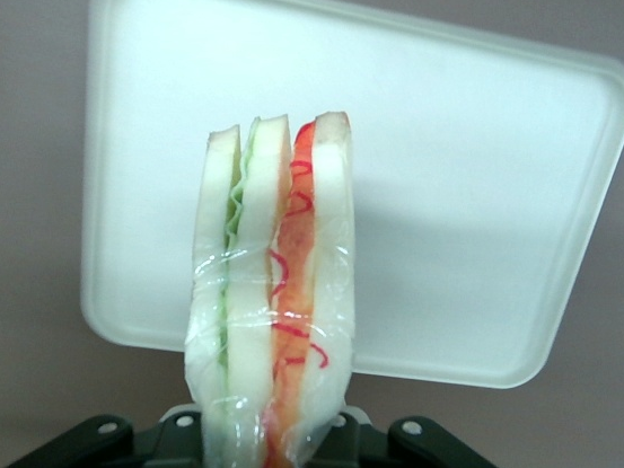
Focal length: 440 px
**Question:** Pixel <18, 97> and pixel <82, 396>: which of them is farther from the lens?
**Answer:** Pixel <82, 396>.

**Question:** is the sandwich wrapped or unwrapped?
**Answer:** wrapped in clear film

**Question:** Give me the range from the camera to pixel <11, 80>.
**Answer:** 0.294 metres.

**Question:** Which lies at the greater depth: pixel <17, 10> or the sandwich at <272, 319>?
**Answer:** Pixel <17, 10>.

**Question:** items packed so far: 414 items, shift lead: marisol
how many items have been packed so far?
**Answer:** 414 items have been packed so far.

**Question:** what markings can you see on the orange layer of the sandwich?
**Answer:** it has thin, squiggly red lines on it.

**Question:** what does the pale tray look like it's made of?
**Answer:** plastic, by the look of it

